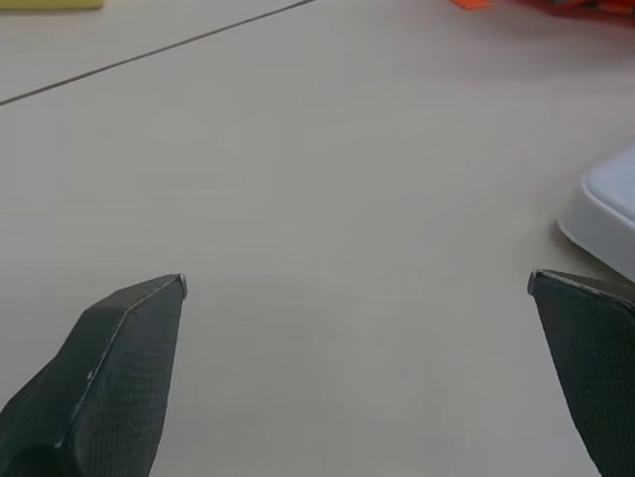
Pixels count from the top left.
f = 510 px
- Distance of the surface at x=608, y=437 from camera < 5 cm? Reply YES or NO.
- NO
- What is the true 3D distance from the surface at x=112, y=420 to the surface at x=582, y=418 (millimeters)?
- It's about 73 mm.
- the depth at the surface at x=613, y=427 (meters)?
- Close to 0.07 m.
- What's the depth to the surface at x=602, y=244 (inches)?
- It's roughly 7 in from the lens.
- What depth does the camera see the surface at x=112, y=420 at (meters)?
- 0.06 m.
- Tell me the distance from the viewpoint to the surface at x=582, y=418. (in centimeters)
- Depth: 8 cm.
